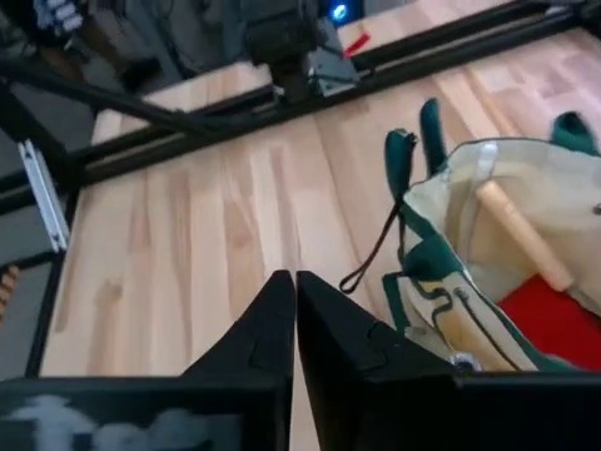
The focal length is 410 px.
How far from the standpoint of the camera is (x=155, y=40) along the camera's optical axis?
143.4cm

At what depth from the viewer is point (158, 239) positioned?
49.9 centimetres

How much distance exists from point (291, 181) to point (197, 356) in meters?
0.232

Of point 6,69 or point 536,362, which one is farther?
point 6,69

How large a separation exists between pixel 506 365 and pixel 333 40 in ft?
1.690

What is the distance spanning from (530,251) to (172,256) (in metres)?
0.364

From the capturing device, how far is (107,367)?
0.414 metres

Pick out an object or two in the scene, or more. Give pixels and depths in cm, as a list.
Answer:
- wooden handle (521,232): 30.0 cm

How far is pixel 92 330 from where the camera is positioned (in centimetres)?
44.6

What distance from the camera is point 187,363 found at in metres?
0.398

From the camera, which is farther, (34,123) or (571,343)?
(34,123)

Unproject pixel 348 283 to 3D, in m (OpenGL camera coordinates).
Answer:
(0.046, -0.057, -0.409)

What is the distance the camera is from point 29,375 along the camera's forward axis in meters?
0.429

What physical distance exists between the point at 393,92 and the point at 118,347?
462 millimetres

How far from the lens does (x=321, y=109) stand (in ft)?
1.849

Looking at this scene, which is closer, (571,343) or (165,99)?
(571,343)

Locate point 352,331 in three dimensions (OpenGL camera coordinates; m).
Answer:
(0.009, -0.019, -0.073)

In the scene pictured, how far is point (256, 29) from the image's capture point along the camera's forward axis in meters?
0.476
